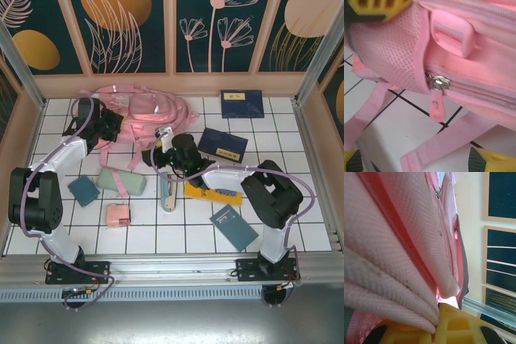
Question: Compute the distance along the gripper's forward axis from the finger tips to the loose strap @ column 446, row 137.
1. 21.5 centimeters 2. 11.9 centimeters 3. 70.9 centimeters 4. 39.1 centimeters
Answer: 2

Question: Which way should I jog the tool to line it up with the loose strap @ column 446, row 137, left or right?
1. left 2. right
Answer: 2

